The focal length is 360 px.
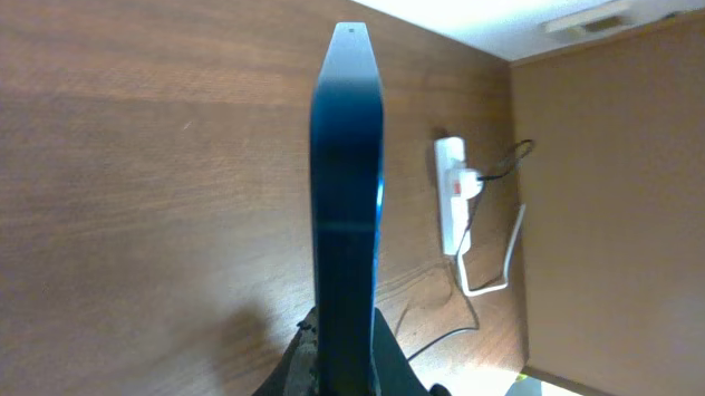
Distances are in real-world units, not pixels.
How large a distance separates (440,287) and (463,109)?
1.144 ft

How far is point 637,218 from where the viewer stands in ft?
2.51

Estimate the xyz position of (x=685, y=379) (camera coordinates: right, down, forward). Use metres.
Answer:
(0.679, 0.371, 0.729)

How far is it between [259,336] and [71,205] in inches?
8.12

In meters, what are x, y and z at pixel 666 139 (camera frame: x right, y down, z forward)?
(0.637, -0.118, 0.723)

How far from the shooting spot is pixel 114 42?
28.3cm

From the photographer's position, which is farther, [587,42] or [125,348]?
[587,42]

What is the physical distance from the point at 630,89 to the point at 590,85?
0.254ft

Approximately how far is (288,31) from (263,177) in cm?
16.9

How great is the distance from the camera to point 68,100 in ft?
0.86

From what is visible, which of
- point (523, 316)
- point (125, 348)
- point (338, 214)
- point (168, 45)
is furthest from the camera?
point (523, 316)

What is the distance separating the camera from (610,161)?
31.25 inches

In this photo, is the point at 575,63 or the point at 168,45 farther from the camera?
the point at 575,63

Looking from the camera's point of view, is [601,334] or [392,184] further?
[601,334]

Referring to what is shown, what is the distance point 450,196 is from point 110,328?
50.6cm

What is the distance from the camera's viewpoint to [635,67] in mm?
752

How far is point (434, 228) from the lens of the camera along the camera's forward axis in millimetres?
626

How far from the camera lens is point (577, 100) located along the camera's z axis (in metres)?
0.83

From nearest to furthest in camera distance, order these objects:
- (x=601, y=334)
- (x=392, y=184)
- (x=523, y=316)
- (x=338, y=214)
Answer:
(x=338, y=214) < (x=392, y=184) < (x=601, y=334) < (x=523, y=316)

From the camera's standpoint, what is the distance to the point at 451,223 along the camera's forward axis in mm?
631

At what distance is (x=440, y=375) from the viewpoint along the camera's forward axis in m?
0.63

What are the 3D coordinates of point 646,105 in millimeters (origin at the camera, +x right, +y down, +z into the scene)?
(612, -193, 743)

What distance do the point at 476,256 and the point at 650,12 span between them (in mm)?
548
